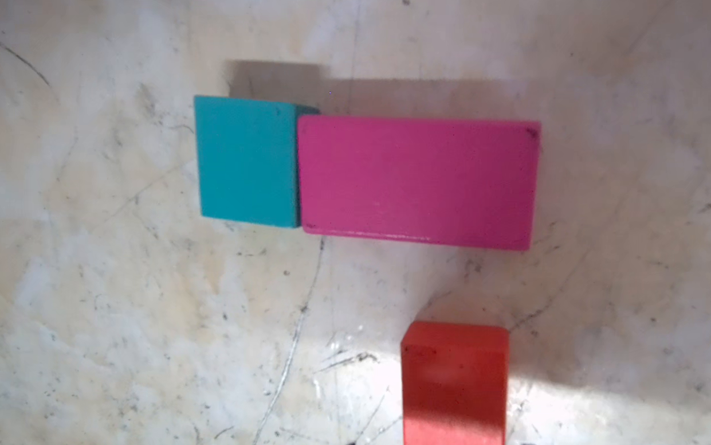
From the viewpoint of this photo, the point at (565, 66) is 3.7 inches away.
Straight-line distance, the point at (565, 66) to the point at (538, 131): 0.9 inches.
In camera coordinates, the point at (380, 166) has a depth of 4.0 inches.
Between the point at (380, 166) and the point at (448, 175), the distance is 0.7 inches.
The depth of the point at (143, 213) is 5.9 inches.
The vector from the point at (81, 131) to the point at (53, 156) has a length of 0.6 inches.
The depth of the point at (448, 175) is 3.7 inches.
